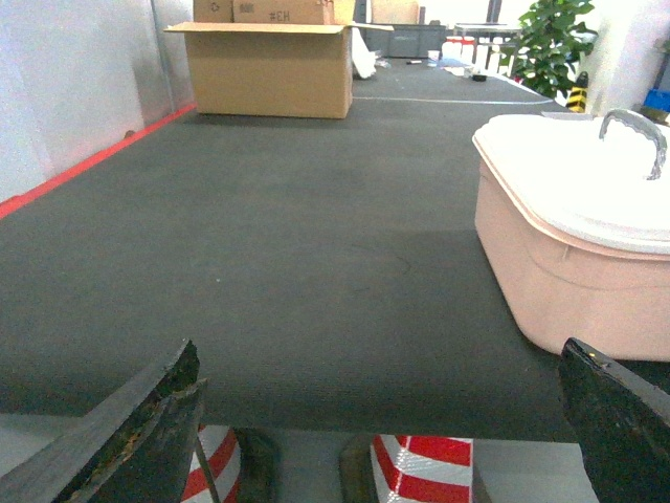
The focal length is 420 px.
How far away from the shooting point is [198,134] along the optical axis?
3.571ft

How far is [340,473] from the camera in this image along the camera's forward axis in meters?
1.159

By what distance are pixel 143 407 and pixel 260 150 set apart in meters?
0.954

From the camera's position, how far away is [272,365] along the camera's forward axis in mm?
406

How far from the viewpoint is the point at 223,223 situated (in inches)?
25.57

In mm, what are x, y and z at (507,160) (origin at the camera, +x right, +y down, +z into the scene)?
(167, -101, 429)

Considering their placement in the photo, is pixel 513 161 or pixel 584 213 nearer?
pixel 584 213

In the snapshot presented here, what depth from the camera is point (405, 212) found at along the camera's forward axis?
2.266 ft

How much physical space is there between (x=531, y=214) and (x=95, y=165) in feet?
2.859

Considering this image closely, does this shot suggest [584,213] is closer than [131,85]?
Yes

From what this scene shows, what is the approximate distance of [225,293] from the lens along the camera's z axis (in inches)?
19.36

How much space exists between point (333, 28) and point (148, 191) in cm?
64.0

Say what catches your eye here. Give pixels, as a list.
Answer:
- box (274,73)

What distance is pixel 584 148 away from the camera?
1.464 ft

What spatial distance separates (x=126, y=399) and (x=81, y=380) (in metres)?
0.393

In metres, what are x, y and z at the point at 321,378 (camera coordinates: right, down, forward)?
(-0.021, 0.112, 0.398)

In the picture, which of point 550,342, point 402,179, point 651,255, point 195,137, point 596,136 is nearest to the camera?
point 651,255

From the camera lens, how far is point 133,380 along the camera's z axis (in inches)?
3.30
